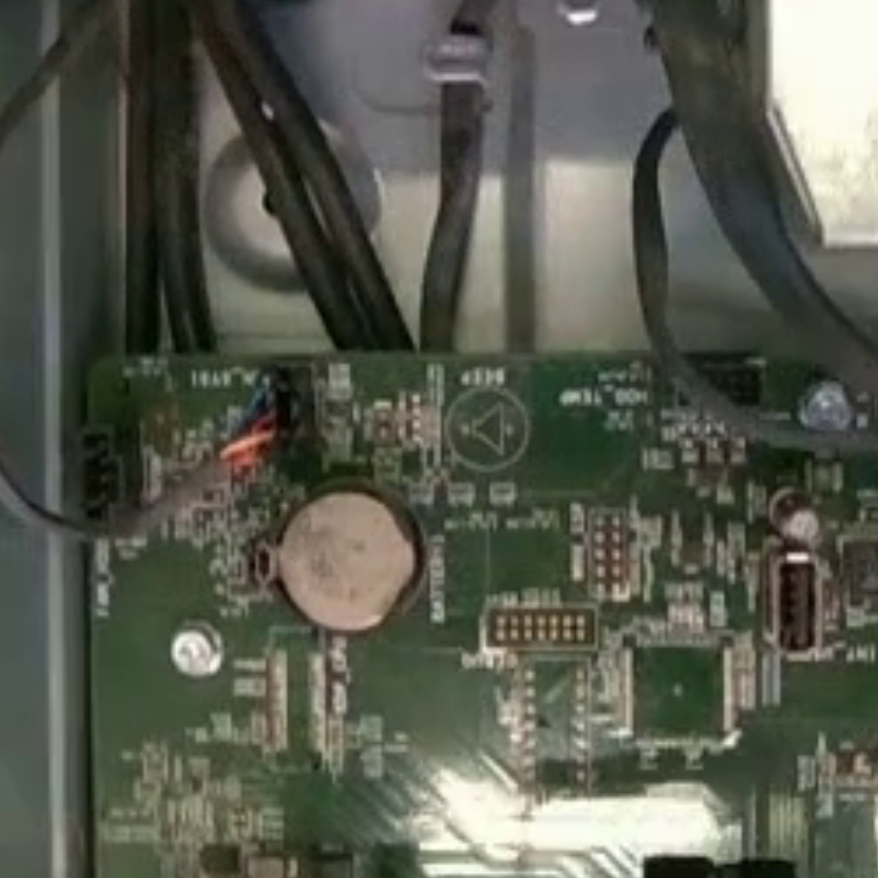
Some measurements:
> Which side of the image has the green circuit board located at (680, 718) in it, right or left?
right
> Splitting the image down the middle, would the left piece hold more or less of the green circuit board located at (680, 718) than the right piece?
less
